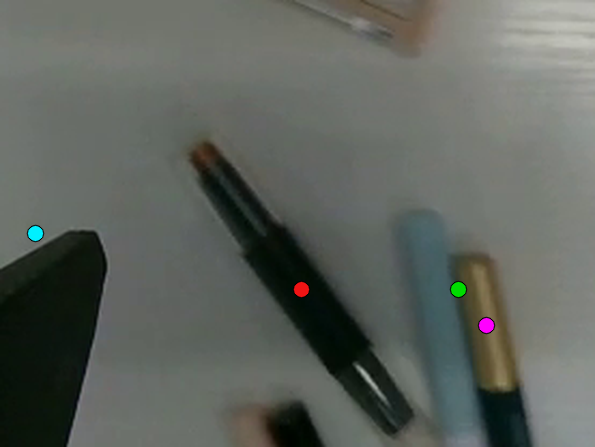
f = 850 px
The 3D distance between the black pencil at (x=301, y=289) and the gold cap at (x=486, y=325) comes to 6 centimeters.
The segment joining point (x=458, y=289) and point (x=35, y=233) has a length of 14 centimeters.
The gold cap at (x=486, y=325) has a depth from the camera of 26 centimeters.
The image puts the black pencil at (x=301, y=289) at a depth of 27 centimeters.
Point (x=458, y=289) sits 26 centimeters from the camera.
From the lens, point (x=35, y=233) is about 29 centimeters away.
